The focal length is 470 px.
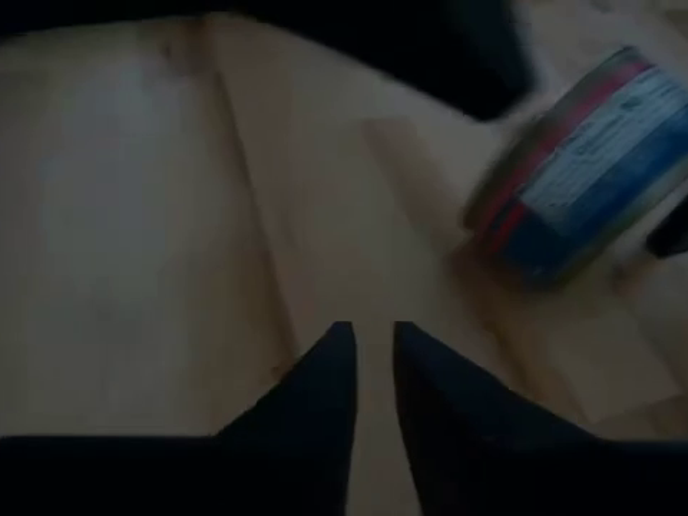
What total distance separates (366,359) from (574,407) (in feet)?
0.251

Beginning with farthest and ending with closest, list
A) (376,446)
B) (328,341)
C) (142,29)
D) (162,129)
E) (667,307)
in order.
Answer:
(142,29)
(162,129)
(667,307)
(376,446)
(328,341)

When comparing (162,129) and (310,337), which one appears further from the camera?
(162,129)

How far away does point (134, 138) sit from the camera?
0.233 metres

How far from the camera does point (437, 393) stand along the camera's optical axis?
73 millimetres

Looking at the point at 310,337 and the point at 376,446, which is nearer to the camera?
the point at 376,446

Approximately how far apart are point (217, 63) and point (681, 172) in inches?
9.40

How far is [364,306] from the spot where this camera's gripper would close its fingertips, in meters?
0.077

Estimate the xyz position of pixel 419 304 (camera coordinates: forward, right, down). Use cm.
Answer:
(18.9, 3.0, 1.9)

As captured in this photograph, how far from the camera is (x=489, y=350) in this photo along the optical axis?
0.180m

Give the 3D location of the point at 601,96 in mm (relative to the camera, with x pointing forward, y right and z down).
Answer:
(145, 79, -50)

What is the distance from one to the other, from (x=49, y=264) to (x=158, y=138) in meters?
0.084

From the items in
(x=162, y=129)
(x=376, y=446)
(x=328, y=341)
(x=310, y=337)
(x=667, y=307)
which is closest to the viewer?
(x=328, y=341)

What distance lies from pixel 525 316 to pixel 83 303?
0.175 m

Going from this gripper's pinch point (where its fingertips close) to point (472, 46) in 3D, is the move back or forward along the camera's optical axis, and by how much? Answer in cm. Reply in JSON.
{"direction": "back", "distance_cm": 2.2}

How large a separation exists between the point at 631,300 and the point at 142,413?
0.648 feet

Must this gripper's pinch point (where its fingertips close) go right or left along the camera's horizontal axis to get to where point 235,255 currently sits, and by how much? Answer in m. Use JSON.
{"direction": "left", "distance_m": 0.053}

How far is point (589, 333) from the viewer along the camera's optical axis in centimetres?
18.8

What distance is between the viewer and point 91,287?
0.595 ft

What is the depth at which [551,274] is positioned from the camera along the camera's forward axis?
0.168 metres

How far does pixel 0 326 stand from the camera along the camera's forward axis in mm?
169

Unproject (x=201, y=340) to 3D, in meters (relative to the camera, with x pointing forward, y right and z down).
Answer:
(0.173, -0.054, 0.031)

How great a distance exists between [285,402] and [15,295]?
16.5cm

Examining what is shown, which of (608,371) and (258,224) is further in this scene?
(258,224)

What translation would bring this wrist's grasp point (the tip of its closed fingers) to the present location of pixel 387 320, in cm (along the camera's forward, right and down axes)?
(7.4, 1.0, 0.5)

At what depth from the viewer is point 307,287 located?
190 mm

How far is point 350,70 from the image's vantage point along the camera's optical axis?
0.914 ft
